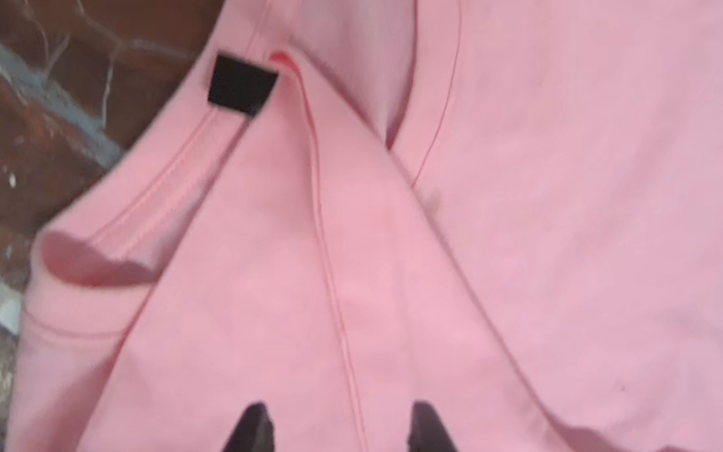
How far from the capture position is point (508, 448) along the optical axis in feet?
0.77

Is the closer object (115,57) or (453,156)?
(115,57)

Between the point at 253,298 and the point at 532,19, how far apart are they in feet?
0.45

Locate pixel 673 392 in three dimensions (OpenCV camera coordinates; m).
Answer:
(0.128, 0.061, 0.252)

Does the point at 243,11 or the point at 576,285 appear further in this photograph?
the point at 576,285

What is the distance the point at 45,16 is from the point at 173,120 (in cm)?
4.8

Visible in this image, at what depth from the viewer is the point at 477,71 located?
0.656 feet

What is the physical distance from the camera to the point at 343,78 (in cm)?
18.8

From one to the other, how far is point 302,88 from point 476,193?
0.07 meters

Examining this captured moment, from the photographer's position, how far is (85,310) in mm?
181

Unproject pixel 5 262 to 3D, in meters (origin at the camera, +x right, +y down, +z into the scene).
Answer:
(-0.110, 0.010, 0.172)

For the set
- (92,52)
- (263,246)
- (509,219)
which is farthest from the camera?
(509,219)

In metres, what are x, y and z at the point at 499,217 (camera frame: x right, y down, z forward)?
(0.051, -0.005, 0.214)

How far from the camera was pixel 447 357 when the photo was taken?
8.67 inches

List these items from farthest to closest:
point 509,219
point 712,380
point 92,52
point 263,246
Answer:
point 712,380
point 509,219
point 263,246
point 92,52

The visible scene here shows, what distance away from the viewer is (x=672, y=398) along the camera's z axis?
253mm

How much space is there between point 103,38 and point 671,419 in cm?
26.0

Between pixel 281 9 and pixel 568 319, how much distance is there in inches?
6.11

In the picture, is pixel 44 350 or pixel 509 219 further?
pixel 509 219

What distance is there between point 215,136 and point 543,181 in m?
0.12

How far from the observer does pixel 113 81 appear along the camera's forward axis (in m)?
0.17

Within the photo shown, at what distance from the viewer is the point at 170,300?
18.7 cm

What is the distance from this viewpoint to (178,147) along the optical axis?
176 mm
